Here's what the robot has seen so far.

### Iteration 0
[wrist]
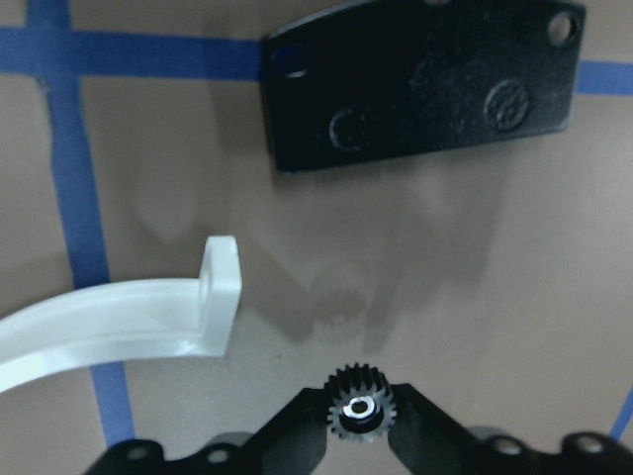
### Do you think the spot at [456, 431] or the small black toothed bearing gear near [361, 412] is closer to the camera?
the spot at [456, 431]

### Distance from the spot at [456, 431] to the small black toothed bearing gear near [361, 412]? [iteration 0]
1.4 inches

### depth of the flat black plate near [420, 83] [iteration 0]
4.7 inches


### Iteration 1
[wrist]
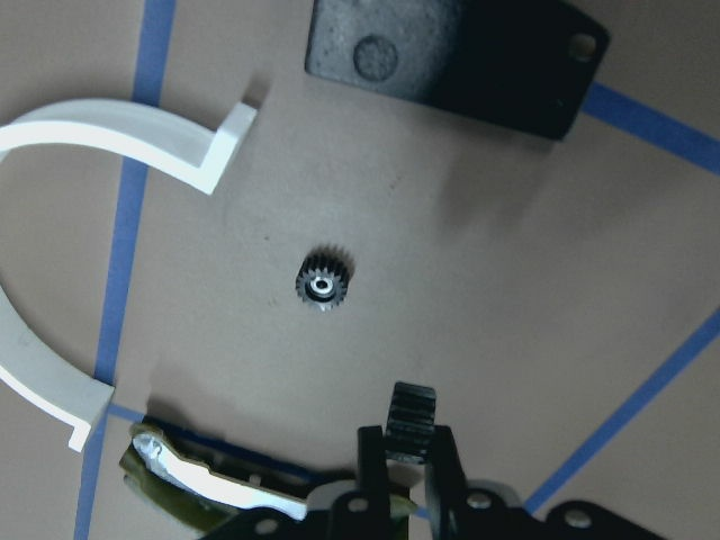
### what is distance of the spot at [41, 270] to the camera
8.9 inches

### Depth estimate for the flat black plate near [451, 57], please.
6.1 inches

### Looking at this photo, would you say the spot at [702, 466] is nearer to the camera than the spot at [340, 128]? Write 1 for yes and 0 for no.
0

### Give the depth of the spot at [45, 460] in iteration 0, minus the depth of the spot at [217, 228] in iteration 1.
-1.8 inches

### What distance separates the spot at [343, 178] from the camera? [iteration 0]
5.4 inches

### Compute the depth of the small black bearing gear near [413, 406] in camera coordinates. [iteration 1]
5.9 inches

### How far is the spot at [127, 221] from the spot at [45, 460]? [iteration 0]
3.9 inches

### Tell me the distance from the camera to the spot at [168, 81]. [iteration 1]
6.9 inches

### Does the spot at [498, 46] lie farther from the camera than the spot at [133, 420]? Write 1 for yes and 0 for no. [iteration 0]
0

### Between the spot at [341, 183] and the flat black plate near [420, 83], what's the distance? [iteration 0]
1.4 inches

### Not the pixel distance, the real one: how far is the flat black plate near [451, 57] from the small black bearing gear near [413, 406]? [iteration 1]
4.1 inches

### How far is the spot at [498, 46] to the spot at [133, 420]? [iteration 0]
6.6 inches

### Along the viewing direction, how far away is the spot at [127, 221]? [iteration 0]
5.0 inches

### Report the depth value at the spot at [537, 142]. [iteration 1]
6.9 inches

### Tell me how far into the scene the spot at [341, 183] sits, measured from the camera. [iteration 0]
5.5 inches

